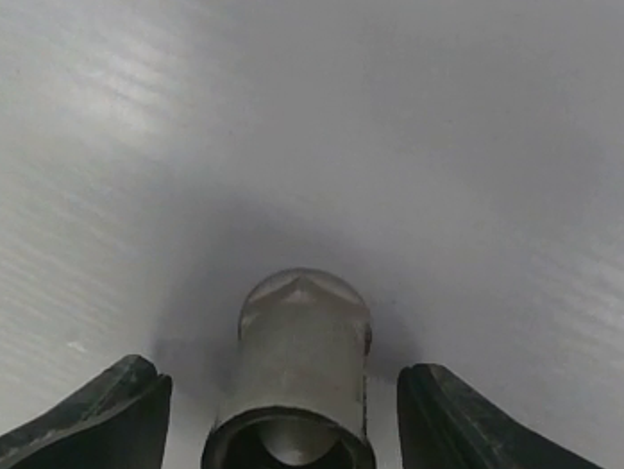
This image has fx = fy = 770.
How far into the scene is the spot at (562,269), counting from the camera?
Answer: roughly 147 millimeters
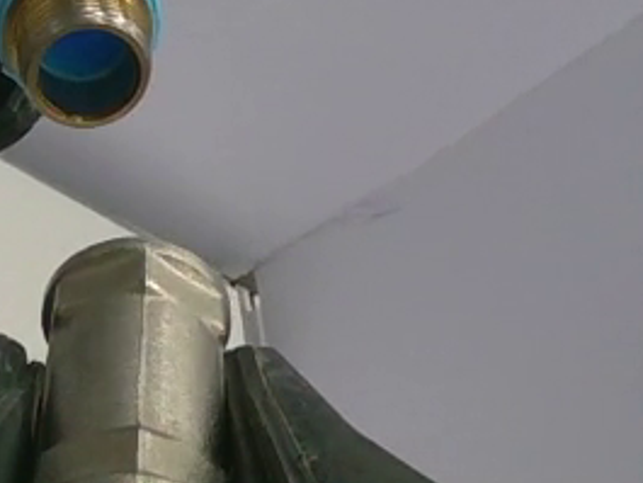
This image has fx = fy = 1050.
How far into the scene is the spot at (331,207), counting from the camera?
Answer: roughly 1064 millimeters
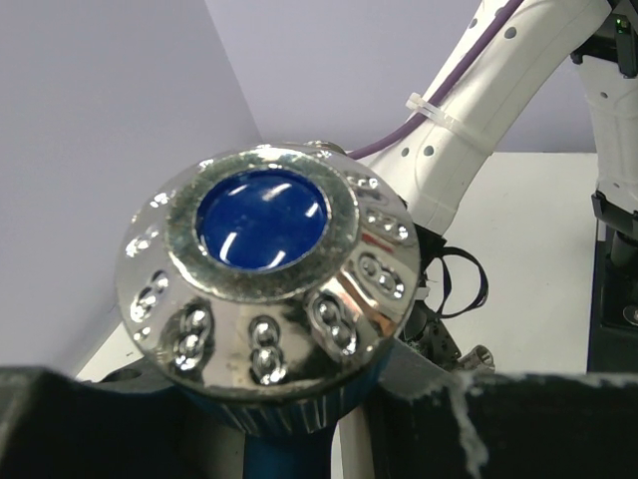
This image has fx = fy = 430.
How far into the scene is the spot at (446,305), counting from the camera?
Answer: roughly 582 millimeters
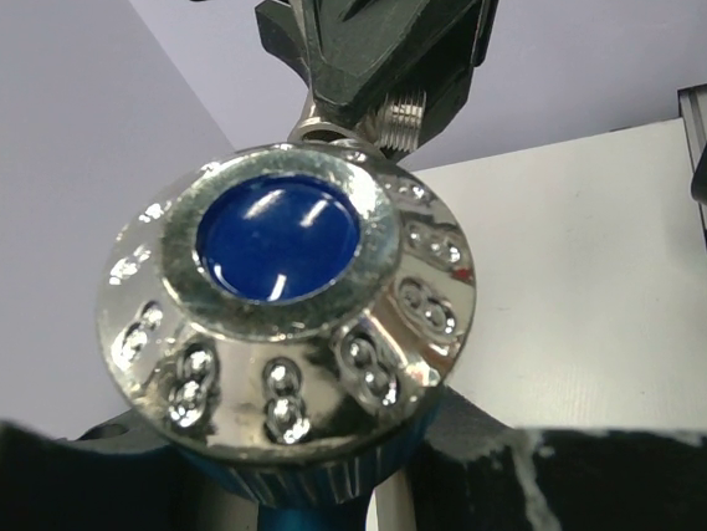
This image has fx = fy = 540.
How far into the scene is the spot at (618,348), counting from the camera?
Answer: roughly 537 millimeters
